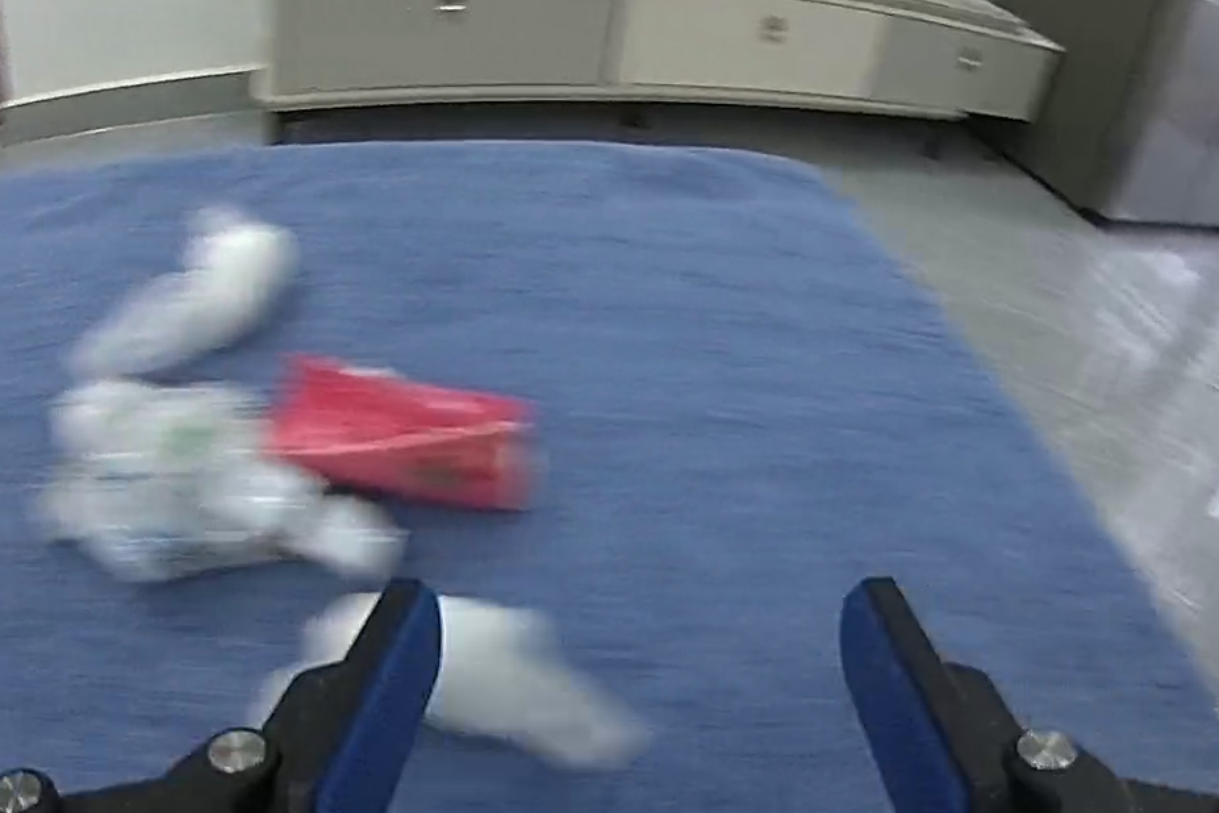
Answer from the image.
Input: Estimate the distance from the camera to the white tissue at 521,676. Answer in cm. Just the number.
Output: 17.7
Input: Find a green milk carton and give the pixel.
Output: no green milk carton visible
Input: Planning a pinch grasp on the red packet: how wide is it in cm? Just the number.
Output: 3.4
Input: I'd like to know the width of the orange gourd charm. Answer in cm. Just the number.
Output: no orange gourd charm in view
